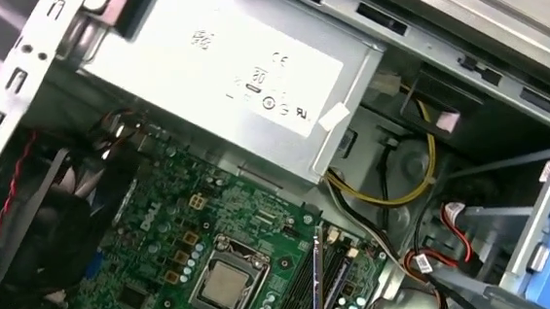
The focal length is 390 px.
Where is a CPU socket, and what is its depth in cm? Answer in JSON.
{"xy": [234, 274], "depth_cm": 32.5}
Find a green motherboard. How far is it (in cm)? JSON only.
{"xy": [200, 262], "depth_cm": 32.9}
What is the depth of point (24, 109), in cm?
17.6
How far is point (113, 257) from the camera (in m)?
0.33
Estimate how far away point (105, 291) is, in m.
0.33
